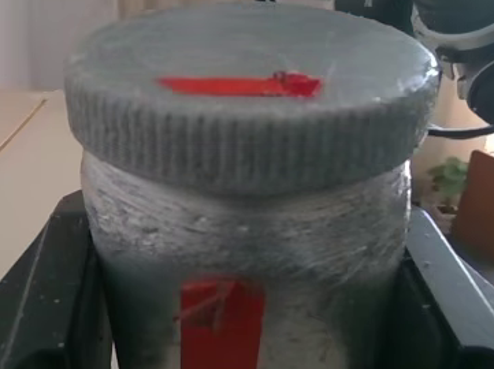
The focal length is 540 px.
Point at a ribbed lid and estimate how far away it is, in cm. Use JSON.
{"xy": [231, 145], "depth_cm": 5.3}
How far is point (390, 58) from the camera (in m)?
0.07
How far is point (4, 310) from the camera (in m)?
0.06
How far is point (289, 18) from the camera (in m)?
0.08
